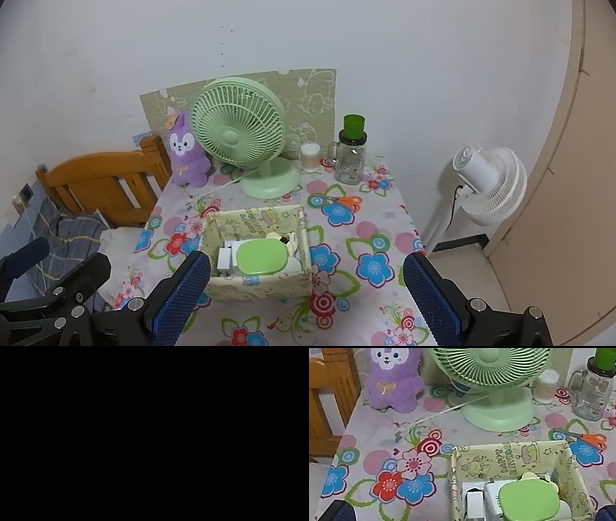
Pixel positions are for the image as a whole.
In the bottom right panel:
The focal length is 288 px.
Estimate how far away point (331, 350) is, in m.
0.619
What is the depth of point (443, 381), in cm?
74.6
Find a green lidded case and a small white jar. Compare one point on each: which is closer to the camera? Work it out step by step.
Green lidded case: pixel (528, 503), depth ≈ 40.7 cm
Small white jar: pixel (546, 386), depth ≈ 67.0 cm
Compare the depths: 40.7 < 67.0
Closer to the camera: green lidded case
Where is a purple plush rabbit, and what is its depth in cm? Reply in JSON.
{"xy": [392, 364], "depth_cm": 60.1}
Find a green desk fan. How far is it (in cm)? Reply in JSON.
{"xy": [492, 355], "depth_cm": 45.3}
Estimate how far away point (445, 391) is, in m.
0.729
